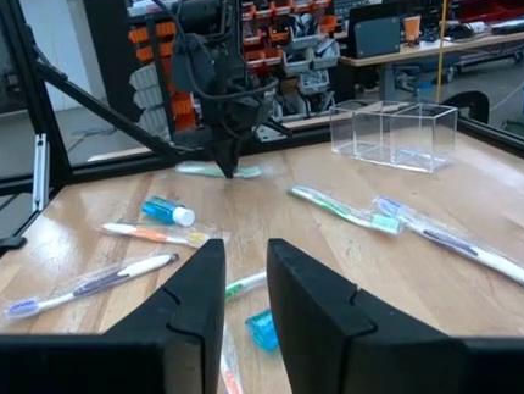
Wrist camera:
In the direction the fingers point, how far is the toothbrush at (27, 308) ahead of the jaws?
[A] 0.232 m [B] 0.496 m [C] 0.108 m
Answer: A
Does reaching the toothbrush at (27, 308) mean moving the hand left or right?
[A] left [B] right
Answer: A
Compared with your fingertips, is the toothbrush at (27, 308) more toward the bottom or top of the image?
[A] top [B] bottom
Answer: B
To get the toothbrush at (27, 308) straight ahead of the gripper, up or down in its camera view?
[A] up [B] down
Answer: B
